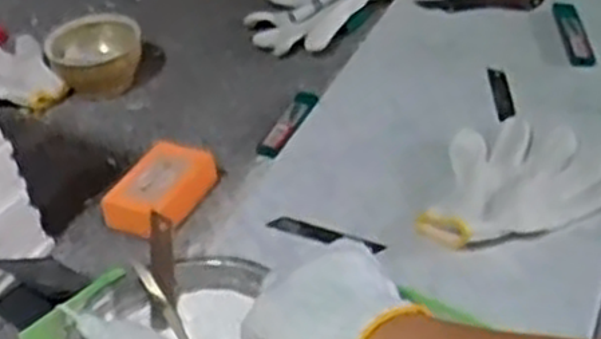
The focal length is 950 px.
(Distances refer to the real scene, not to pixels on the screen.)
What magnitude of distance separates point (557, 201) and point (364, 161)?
0.559 ft

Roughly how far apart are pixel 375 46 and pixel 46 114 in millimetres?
360

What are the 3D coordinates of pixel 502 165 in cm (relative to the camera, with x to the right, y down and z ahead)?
(17.6, -0.4, 82.8)

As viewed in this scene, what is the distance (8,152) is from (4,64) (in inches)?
13.06

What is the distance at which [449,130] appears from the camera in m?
0.87

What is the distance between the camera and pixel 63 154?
918 millimetres

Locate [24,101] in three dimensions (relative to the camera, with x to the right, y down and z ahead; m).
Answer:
(-0.289, -0.072, 0.990)

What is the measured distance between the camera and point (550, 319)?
71.4cm

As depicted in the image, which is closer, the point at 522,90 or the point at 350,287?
the point at 350,287

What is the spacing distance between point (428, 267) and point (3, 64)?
55.1 centimetres

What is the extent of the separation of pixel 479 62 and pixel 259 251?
14.06 inches

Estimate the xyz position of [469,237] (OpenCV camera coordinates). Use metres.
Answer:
(0.132, 0.053, 0.742)

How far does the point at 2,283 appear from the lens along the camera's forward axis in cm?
75.8

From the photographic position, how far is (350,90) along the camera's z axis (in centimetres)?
96.3

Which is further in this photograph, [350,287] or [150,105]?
[150,105]

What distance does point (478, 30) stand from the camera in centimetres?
104.7

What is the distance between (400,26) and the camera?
1069 millimetres

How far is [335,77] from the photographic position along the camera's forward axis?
99.2cm

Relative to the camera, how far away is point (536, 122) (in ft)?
2.92

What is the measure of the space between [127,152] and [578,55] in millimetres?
476

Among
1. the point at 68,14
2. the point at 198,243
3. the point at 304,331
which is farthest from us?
the point at 68,14

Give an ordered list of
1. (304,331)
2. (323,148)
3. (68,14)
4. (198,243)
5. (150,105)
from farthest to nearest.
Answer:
(68,14)
(150,105)
(323,148)
(198,243)
(304,331)

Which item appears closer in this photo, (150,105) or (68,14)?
(150,105)
